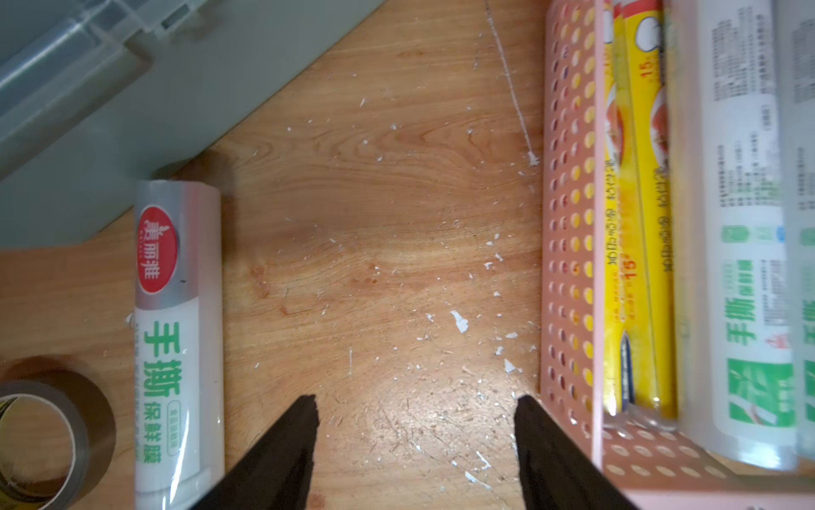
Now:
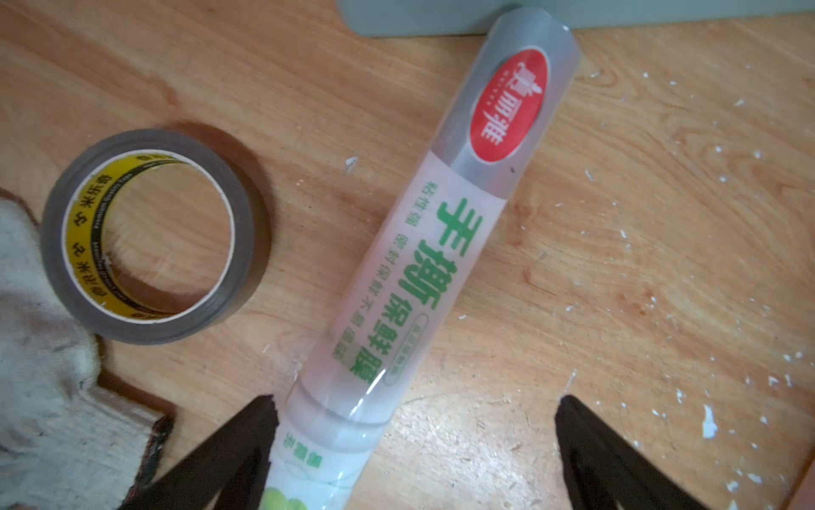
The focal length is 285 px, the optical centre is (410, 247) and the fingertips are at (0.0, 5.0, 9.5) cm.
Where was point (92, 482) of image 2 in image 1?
out of view
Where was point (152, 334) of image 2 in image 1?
out of view
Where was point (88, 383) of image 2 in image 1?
out of view
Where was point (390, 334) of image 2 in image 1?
[155, 427]
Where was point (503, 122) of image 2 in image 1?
[153, 262]
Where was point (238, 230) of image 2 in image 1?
[68, 418]
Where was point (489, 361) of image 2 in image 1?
[290, 380]
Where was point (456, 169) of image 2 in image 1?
[143, 307]
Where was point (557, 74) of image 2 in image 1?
[176, 208]
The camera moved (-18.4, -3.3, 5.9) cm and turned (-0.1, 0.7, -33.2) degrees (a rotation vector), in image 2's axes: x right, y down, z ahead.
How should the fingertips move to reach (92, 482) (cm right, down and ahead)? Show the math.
Same point in image 1: out of view, so can't triangulate
Depth ~ 14.1 cm
Right of the camera ~ -15.8 cm
Down from the camera ~ 10.9 cm
From the fingertips = (right, down, depth) - fingertips = (-15.8, 10.9, 14.1) - (0.0, 5.0, 9.5) = (-15.8, 5.9, 4.6) cm
Would closing now pinch that exact spot? no
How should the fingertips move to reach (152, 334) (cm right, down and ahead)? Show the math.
Same point in image 1: out of view, so can't triangulate
Depth ~ 13.8 cm
Right of the camera ~ -12.5 cm
Down from the camera ~ 3.9 cm
From the fingertips = (right, down, depth) - fingertips = (-12.5, 3.9, 13.8) - (0.0, 5.0, 9.5) = (-12.5, -1.1, 4.3) cm
Would closing now pinch that exact spot? no
